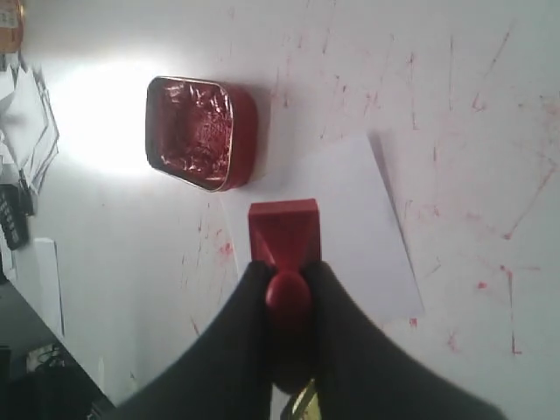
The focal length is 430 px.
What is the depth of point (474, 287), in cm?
20.5
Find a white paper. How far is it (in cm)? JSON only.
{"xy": [45, 248], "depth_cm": 73.8}
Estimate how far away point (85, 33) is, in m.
0.54
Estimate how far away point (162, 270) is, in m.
0.42
